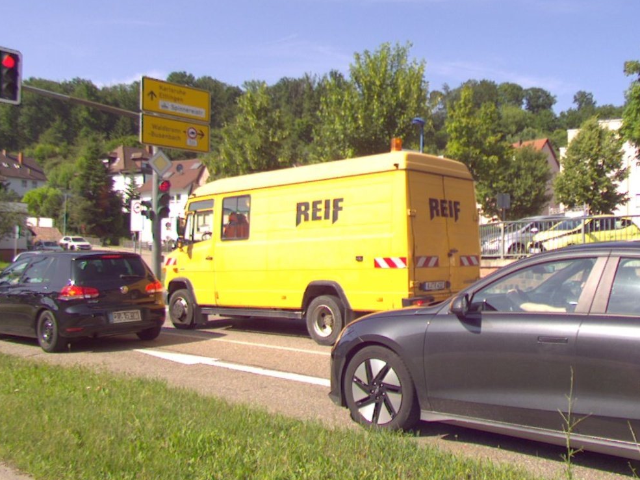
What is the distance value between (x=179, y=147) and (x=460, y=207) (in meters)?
12.5

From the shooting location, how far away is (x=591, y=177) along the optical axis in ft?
122

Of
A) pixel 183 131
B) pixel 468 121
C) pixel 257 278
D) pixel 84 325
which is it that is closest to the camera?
pixel 84 325

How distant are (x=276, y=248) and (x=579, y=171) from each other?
104ft

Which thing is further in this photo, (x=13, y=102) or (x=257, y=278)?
(x=13, y=102)

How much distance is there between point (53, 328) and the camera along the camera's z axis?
971cm

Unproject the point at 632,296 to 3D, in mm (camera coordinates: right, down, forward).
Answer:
(1925, 340, 3810)

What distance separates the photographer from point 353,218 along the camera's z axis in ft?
30.9

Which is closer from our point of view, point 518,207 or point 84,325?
point 84,325

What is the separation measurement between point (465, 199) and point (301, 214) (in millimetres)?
2546

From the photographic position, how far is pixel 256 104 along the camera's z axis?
3236 cm

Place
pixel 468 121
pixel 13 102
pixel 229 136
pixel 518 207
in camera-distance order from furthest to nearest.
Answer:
pixel 518 207, pixel 229 136, pixel 468 121, pixel 13 102

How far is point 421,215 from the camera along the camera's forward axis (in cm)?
897

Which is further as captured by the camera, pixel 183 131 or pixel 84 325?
pixel 183 131

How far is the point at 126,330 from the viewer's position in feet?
32.7

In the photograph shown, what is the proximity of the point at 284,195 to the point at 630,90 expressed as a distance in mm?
10031

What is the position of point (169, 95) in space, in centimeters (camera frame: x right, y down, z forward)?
(-445, -423, 2011)

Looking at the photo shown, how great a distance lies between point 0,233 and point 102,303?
48.0 meters

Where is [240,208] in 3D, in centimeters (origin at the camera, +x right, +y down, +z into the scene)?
(-138, -55, 1177)

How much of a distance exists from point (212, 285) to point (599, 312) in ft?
28.3

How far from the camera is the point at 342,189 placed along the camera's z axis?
9639mm

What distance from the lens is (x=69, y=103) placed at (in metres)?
18.4

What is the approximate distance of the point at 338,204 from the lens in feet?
31.7
